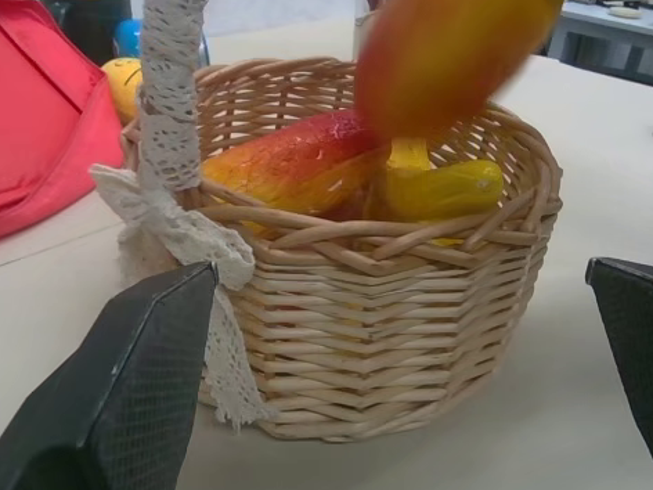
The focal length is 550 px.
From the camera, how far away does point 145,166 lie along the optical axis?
6.84 inches

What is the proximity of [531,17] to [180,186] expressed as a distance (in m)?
0.121

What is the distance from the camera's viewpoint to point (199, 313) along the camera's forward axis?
9.2 centimetres

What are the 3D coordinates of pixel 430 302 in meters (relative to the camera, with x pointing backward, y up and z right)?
(-0.186, -0.020, 0.036)

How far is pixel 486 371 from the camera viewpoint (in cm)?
23.0

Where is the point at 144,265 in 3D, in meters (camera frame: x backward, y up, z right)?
(-0.189, -0.007, -0.062)

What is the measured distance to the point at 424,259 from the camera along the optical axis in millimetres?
177

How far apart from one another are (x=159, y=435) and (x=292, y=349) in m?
0.120

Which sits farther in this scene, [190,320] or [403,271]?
[403,271]

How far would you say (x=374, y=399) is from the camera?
204mm

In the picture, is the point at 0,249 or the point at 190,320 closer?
the point at 190,320

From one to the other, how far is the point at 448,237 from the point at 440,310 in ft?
0.092

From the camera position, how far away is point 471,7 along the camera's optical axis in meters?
0.161

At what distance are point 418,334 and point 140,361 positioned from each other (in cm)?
13.8

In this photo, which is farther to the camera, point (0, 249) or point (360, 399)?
point (0, 249)

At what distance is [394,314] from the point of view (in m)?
0.184

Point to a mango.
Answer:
[460, 21]

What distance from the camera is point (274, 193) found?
224 mm
